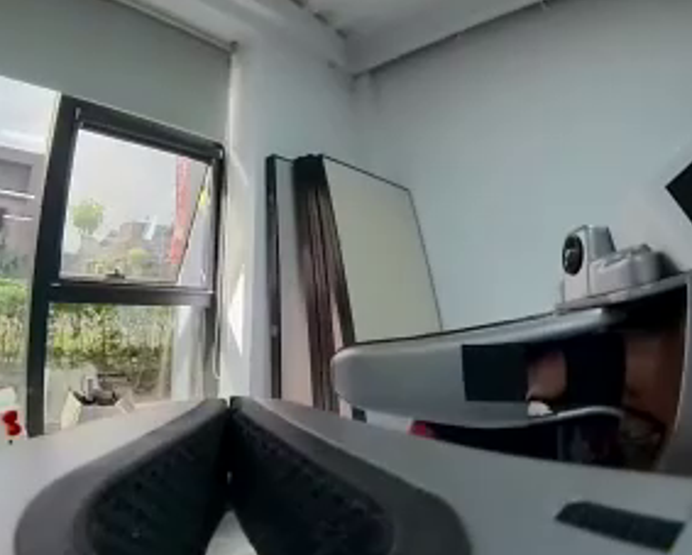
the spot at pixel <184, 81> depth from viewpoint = 71.0 in
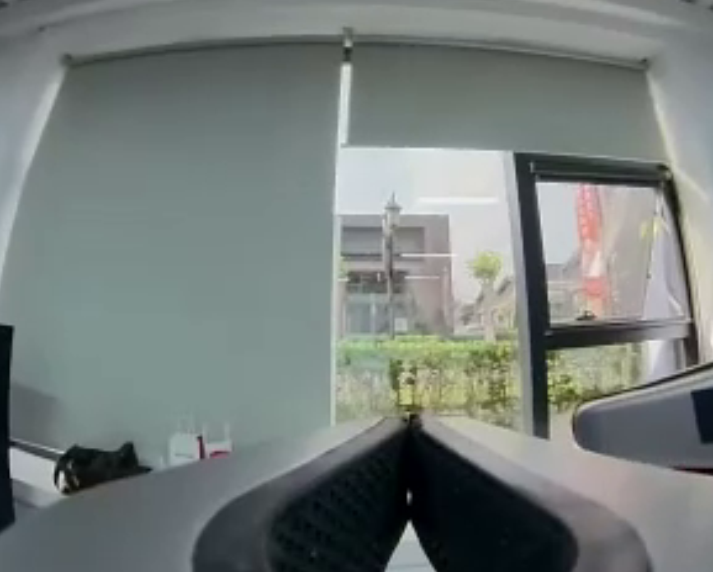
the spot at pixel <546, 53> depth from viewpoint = 68.1 in
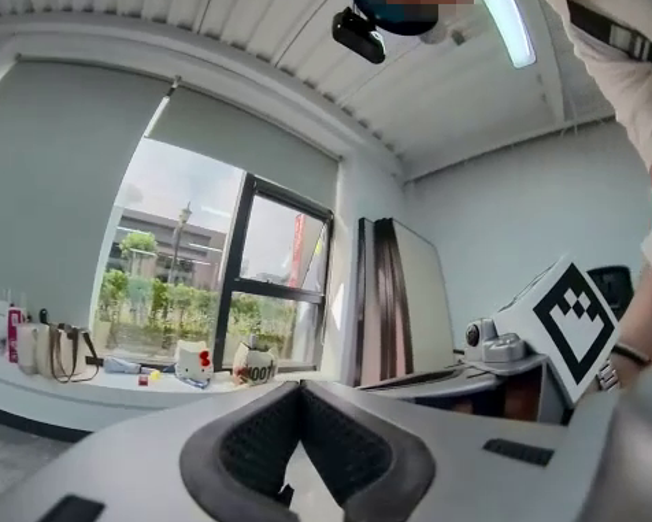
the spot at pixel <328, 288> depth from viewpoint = 81.0 in
